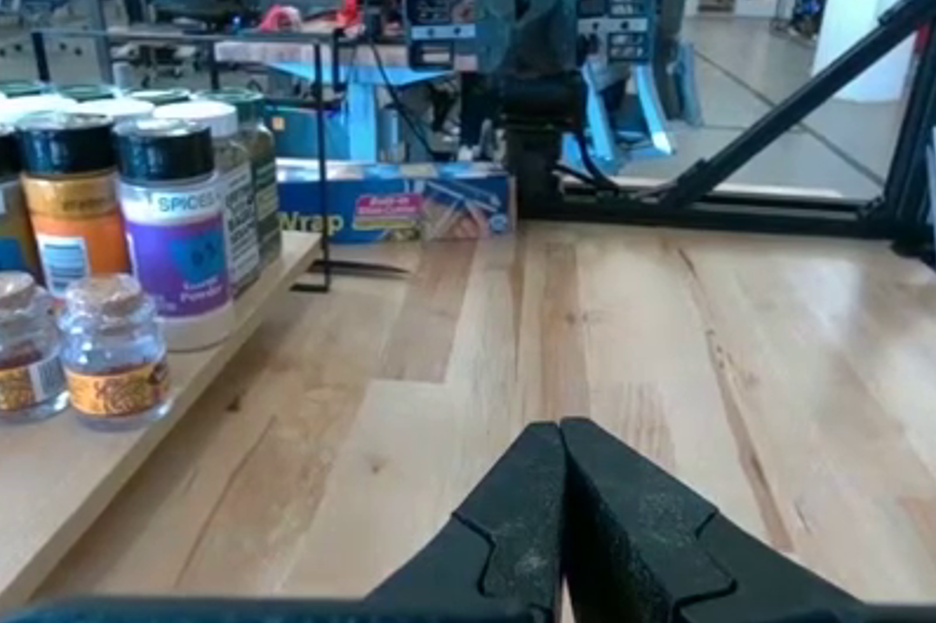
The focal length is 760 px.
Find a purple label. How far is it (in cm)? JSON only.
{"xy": [182, 269], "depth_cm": 37.2}
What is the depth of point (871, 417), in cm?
44.3
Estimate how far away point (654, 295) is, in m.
0.591
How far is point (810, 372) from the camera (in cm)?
49.0
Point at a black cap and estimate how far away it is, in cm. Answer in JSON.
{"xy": [165, 146], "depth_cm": 34.9}
